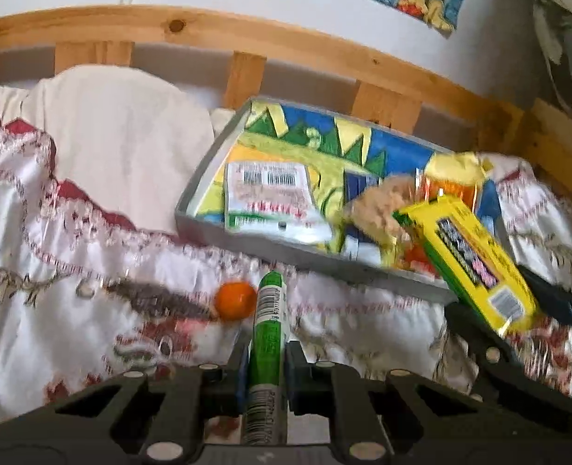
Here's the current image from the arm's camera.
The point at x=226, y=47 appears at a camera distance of 41.8 cm.
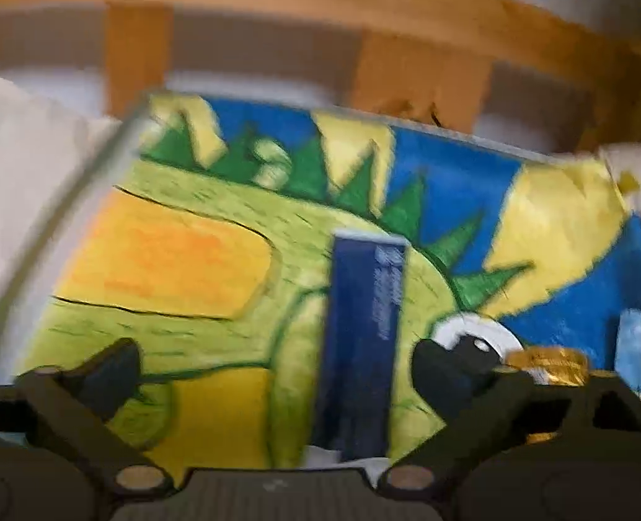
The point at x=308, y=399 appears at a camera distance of 20.9 cm.
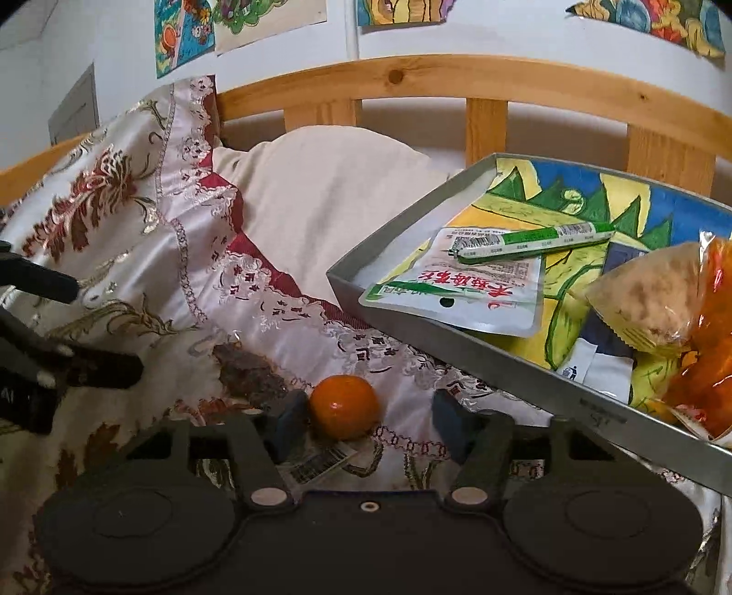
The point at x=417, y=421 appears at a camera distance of 16.2 cm.
